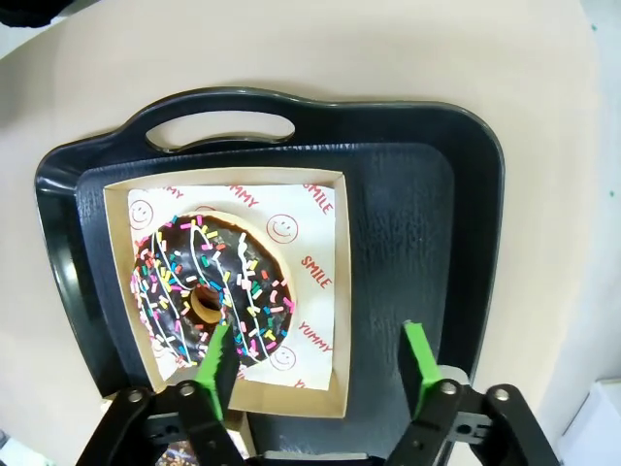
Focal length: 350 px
[request] distance camera the spot at (324,273)
[meters]
[reply] Approximately 0.195 m.
[request] Depth to the spot at (238,405), please. [meters]
[reply] Close to 0.227 m.
[request] Looking at this photo, is the spot at (24,310) or the spot at (422,225) farther from where the picture was taken?
[reply] I think the spot at (24,310).
